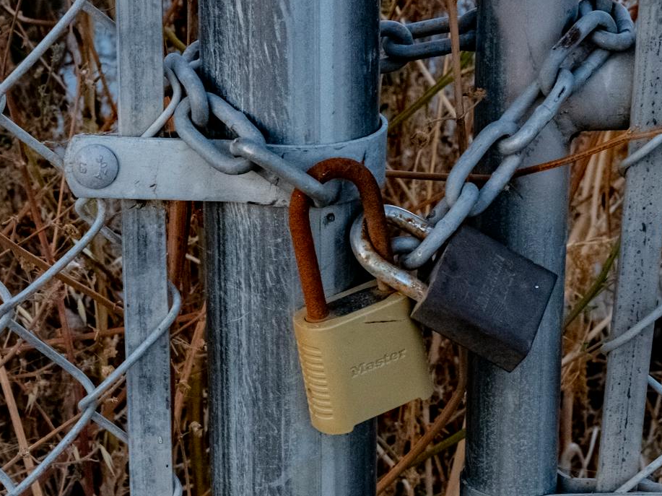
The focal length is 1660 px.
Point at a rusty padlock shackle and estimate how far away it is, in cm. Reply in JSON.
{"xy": [305, 226], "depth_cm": 56.3}
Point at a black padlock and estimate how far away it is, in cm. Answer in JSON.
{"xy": [470, 290], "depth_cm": 56.8}
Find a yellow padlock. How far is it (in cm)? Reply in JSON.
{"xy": [352, 325], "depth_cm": 57.2}
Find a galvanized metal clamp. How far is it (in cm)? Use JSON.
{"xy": [196, 172], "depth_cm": 58.4}
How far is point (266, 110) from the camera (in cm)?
57.9
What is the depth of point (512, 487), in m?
0.645
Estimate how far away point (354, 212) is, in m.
0.583
